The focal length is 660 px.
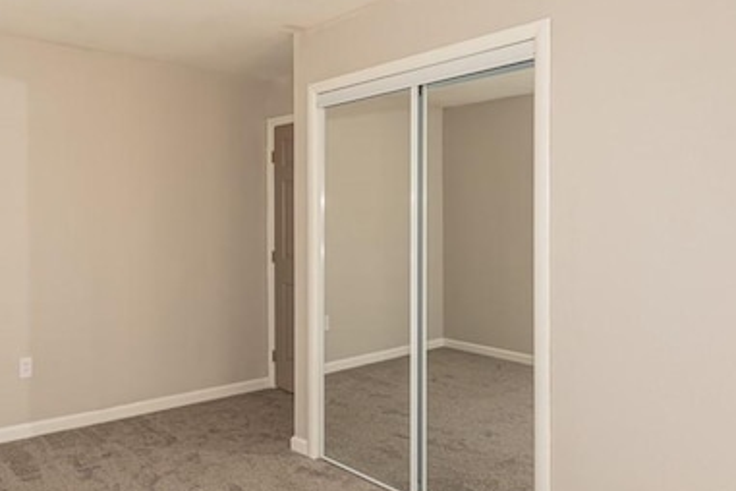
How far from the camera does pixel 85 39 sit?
12.5ft

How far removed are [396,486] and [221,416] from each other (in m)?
1.55

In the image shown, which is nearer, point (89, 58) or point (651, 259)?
point (651, 259)

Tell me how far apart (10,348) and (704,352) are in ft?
11.7

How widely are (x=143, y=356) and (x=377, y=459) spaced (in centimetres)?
186

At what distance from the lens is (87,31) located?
363 cm

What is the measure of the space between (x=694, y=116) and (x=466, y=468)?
1792 millimetres

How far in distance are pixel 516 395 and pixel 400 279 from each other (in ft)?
2.55

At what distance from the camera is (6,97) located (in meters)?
3.66

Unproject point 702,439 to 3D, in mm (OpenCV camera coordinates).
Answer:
(1039, 610, 2279)

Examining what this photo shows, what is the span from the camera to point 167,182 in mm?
4494

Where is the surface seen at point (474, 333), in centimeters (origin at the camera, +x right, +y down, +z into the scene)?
(46, 39, 308)

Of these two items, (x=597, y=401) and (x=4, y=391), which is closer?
(x=597, y=401)

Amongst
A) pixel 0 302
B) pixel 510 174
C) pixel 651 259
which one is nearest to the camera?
pixel 651 259

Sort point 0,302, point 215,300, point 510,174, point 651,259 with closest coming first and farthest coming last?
point 651,259, point 510,174, point 0,302, point 215,300

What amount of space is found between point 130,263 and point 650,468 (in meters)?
3.25

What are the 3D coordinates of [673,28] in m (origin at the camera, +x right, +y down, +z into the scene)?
(0.98, -0.71, 2.28)

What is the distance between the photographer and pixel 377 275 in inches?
136

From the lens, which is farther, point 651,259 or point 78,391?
point 78,391

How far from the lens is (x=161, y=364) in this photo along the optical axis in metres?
4.53

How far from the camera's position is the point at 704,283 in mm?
2258

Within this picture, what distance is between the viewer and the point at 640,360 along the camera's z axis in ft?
7.92

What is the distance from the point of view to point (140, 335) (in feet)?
14.4
